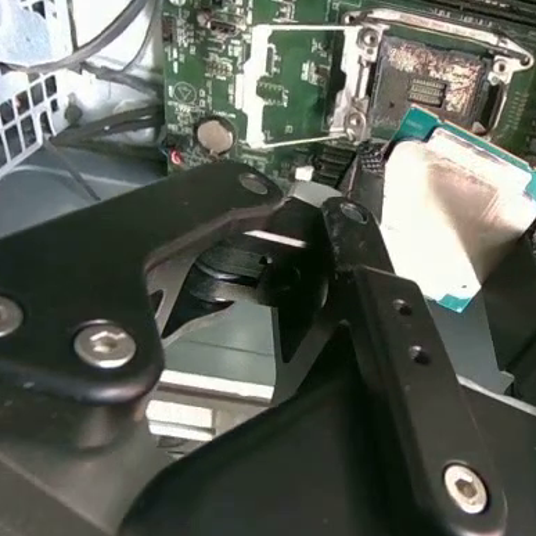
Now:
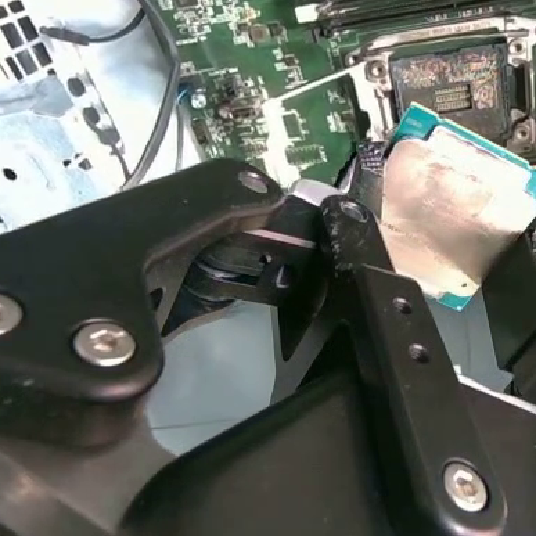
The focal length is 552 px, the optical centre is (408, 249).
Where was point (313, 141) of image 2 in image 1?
[280, 82]
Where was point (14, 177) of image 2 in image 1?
out of view
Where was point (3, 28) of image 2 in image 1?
out of view
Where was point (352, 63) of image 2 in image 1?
[347, 22]
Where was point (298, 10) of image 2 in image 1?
out of view
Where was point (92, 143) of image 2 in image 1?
out of view
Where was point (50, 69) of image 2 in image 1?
out of view
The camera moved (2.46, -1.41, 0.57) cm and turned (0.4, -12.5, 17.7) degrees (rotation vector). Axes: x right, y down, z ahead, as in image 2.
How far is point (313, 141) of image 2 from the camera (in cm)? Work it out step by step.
Same point in image 1: (280, 82)
Lens distortion: small
Corrected for the turn = (280, 82) rotated by (-0.4, 12.5, -17.7) degrees = (359, 119)
Shift in x = 359 - 313 = 46 px
Pixels from centre = 359 - 408 = -49 px
Depth = (focal length · move right - pixels from centre · move ahead) / shift = (552 · 2.46 - (-49) · 0.57) / 46 = (1357.92 - (-27.93)) / 46 = 1385.85 / 46 = 30.1 cm
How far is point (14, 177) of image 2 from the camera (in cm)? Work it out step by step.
Same point in image 1: out of view, so can't triangulate
Depth by eye ≈ 22.9 cm
